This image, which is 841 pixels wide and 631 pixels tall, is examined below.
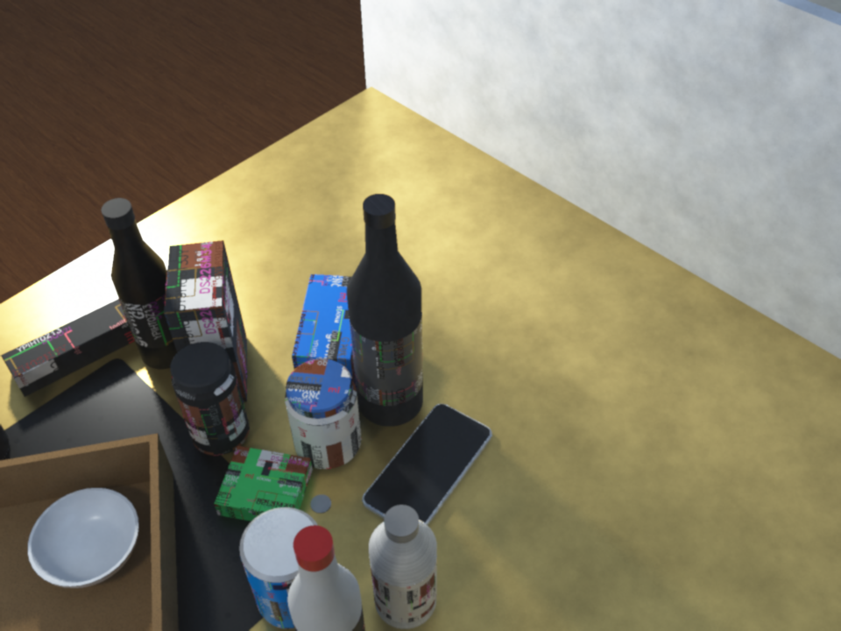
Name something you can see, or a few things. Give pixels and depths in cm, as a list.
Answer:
- bottle [385, 322]: 90.1 cm

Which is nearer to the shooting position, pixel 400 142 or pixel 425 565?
pixel 425 565

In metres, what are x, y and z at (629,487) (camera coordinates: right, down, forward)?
(0.224, 0.185, 0.980)

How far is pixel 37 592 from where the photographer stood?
90.5 cm

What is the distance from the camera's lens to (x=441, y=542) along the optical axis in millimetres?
939

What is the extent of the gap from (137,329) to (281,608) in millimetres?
377

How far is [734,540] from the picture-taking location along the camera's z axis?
938 millimetres

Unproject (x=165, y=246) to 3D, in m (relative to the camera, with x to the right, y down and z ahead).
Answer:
(-0.345, -0.093, 1.232)

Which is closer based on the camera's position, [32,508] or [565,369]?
[32,508]

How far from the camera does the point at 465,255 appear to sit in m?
1.215

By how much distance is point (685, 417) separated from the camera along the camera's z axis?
103.9 centimetres

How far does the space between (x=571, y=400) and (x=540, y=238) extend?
27.0 centimetres

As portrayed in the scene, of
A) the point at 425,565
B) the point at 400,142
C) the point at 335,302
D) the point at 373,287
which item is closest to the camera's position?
the point at 425,565

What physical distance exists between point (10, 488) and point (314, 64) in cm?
234.5

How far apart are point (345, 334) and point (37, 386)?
0.372m

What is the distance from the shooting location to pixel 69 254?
2.470m

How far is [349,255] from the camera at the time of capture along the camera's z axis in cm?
121.8

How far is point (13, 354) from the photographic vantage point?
1.063 metres
